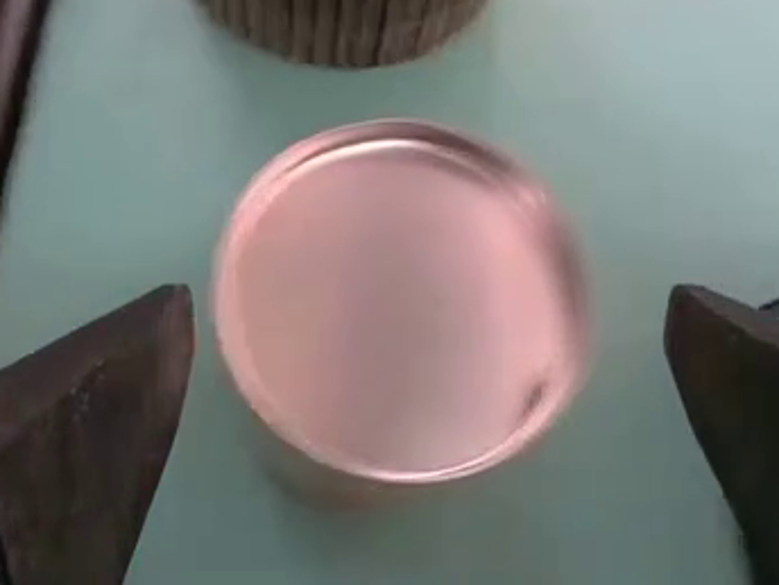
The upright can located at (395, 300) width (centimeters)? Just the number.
6.9
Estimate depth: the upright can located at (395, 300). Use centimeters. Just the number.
13.5
